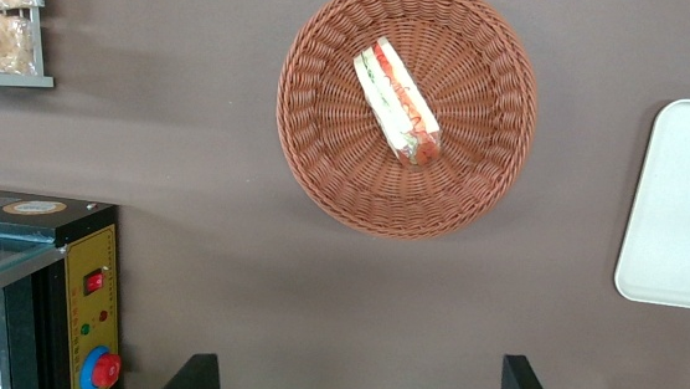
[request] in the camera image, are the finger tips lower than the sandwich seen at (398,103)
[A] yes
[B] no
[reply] [A] yes
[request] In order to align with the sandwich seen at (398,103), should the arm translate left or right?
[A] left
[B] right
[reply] [B] right
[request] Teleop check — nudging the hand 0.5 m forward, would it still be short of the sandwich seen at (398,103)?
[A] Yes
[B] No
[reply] [B] No
